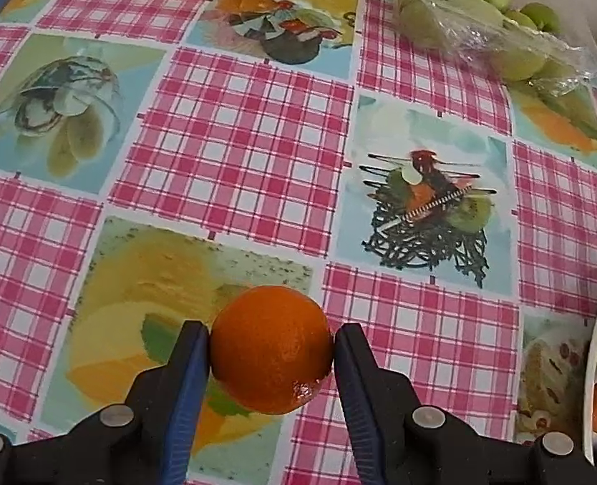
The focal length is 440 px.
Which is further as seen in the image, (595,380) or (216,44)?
(216,44)

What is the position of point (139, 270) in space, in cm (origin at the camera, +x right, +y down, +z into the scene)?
(-8.2, 1.5, 21.8)

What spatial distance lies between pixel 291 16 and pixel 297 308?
270mm

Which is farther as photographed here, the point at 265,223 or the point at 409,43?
the point at 409,43

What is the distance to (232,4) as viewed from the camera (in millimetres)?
305

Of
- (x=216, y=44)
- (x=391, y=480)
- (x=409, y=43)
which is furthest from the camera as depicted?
(x=409, y=43)

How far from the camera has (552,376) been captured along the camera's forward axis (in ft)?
0.77

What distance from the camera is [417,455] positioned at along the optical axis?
0.08 m

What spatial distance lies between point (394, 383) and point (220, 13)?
11.68 inches

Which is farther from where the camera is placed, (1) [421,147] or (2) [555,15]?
(2) [555,15]

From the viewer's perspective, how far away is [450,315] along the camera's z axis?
0.24 metres

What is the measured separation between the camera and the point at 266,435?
0.20 metres

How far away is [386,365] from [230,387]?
0.13 m

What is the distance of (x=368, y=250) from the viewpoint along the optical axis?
0.24 meters

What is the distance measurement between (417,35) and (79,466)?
0.34 metres

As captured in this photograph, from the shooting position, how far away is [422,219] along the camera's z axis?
0.852 feet

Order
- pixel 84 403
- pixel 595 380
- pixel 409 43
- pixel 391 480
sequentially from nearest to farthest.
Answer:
pixel 391 480
pixel 84 403
pixel 595 380
pixel 409 43

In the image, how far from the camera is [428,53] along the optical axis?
1.059ft

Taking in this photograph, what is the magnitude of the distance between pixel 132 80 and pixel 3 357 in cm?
19.0

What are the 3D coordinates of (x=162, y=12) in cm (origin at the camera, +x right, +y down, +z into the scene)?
(-10.1, -17.4, 28.9)

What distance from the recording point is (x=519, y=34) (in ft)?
0.89

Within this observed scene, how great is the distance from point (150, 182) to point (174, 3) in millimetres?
162

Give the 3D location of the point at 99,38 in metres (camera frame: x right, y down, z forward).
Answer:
(-0.142, -0.147, 0.270)
